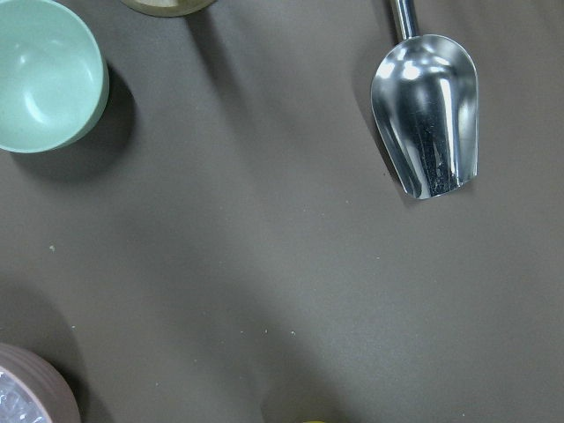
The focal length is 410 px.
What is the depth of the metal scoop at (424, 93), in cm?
36.7
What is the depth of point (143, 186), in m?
0.41
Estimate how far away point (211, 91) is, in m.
0.40
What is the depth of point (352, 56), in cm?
39.9
